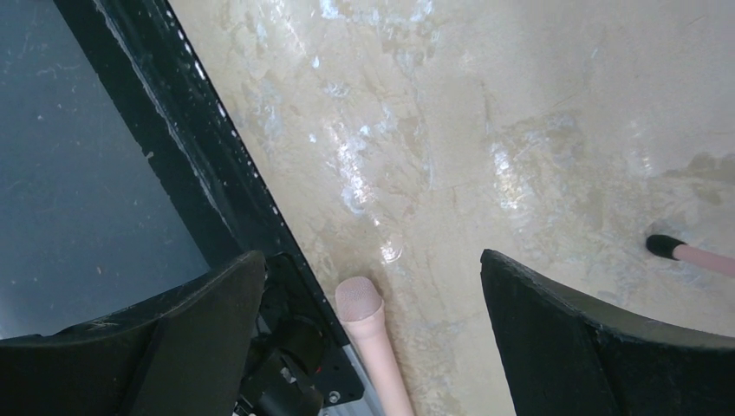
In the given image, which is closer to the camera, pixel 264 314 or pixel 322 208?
pixel 322 208

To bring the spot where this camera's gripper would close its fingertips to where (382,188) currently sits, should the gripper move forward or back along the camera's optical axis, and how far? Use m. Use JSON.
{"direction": "forward", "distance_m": 0.225}

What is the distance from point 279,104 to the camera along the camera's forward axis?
14.53 inches

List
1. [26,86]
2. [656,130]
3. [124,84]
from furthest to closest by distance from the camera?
[26,86] → [124,84] → [656,130]

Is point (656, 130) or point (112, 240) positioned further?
point (112, 240)

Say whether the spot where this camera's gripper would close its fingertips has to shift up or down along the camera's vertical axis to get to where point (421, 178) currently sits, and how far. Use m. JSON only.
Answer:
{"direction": "up", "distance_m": 0.059}

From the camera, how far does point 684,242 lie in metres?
0.329

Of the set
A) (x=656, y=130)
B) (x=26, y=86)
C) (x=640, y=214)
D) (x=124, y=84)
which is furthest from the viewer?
(x=26, y=86)

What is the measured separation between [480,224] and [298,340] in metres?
0.225

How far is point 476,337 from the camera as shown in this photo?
0.403 metres

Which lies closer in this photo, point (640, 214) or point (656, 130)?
point (656, 130)

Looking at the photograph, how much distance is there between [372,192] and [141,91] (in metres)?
0.263

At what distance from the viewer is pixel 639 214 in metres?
0.330

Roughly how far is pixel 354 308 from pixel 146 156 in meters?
0.282

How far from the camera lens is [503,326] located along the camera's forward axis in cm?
12.3

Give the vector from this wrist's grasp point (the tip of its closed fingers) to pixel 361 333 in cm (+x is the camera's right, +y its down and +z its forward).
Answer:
(-1.1, 9.4, 22.9)

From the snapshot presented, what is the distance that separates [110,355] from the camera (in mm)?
63

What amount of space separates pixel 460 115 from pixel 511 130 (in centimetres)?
4.7

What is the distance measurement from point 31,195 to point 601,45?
64.0 cm

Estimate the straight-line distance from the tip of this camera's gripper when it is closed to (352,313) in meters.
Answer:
0.236

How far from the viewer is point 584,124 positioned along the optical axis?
1.042 ft

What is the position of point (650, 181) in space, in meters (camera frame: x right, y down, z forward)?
(0.238, -0.027, 0.320)

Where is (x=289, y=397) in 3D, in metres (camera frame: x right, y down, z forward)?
(-0.072, 0.156, 0.317)

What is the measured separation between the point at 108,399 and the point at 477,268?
1.146 feet

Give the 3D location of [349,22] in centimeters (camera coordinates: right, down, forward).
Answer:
(-2.2, -16.9, 33.2)

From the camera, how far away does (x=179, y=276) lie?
452mm

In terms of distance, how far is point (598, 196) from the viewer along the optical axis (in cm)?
33.3
